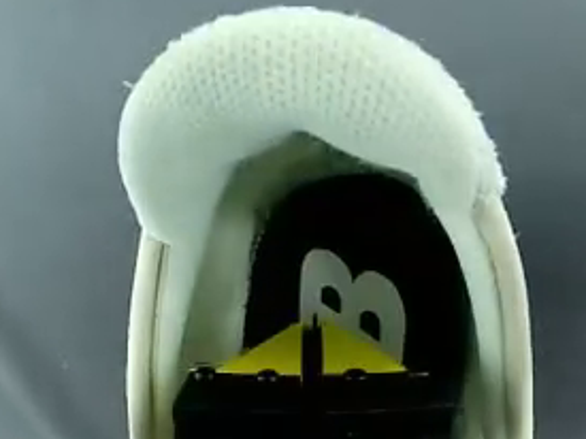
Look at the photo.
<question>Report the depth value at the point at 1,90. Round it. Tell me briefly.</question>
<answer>Around 7 in.</answer>
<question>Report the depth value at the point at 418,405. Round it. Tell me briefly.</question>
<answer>Around 3 in.</answer>
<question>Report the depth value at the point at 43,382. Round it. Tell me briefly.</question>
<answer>Around 7 in.</answer>
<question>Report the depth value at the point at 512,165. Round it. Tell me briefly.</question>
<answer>Around 6 in.</answer>
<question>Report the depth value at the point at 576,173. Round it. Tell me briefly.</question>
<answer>Around 6 in.</answer>
